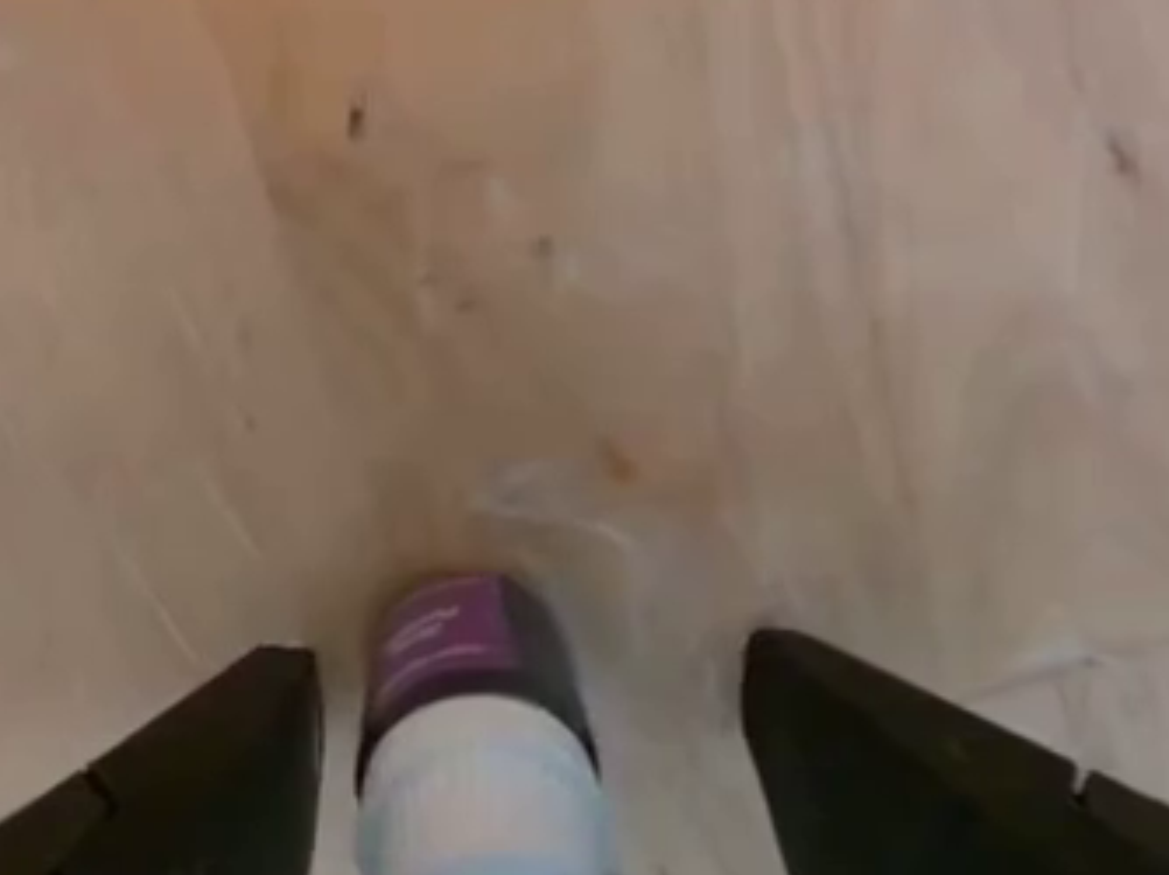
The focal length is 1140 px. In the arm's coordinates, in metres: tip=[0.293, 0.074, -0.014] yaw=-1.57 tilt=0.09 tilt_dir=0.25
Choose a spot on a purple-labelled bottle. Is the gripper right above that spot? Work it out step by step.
Purple-labelled bottle: pixel (470, 806)
Where the gripper would land: (538, 669)
Error right in the image ≈ -0.007 m
Error up in the image ≈ 0.007 m (measured parallel to the ground, though from here the point appears below the landing spot)
Image right, in the arm's axes = (cos(yaw), sin(yaw)) = (cos(-1.57), sin(-1.57)) = (0.001, -1.000)
Image up, in the arm's axes = (-sin(yaw), cos(yaw)) = (1.000, 0.001)
Move = error right * image right + error up * image up = -0.007 * (0.001, -1.000) + 0.007 * (1.000, 0.001) = (0.007, 0.007) m
Target = tip + move = (0.293, 0.074) + (0.007, 0.007) = (0.300, 0.081) m
Length of the move = sqrt(0.007^2 + 0.007^2) = 0.010 m
Lined up (within 0.02 m)? 0.010 < 0.02, so yes
